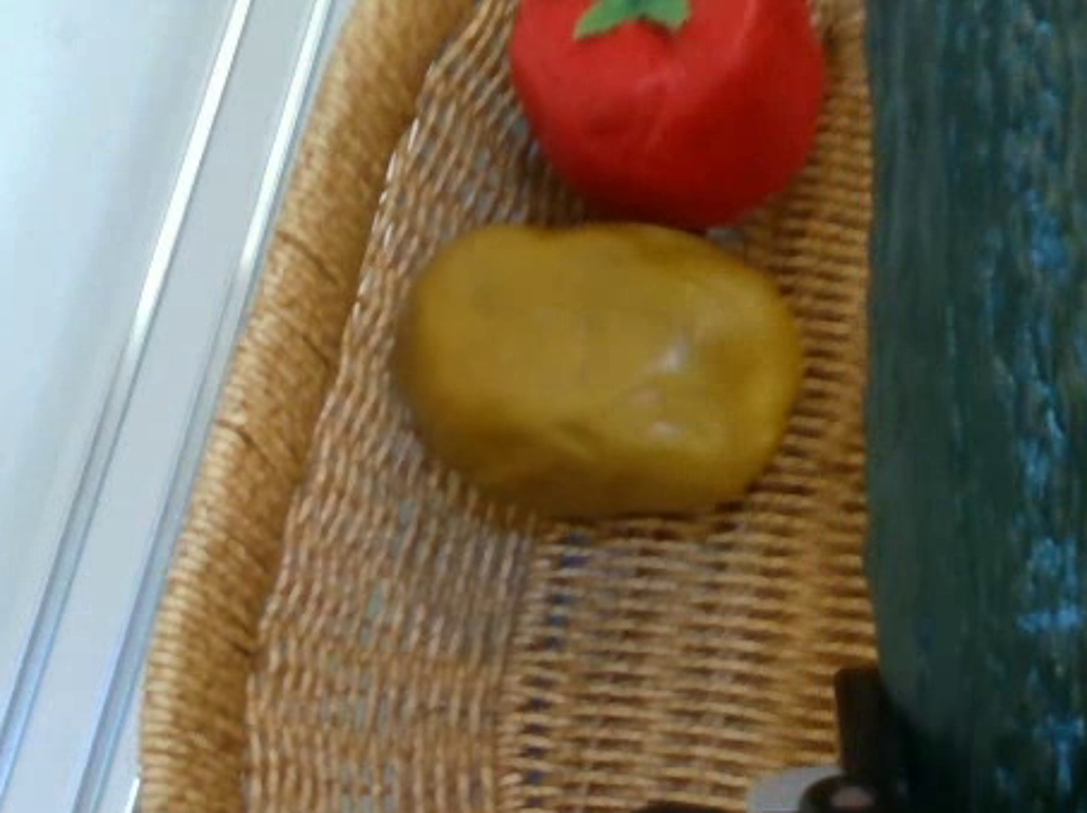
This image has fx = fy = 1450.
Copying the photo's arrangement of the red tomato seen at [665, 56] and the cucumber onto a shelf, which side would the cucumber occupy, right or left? Right
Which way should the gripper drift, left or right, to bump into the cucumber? Right
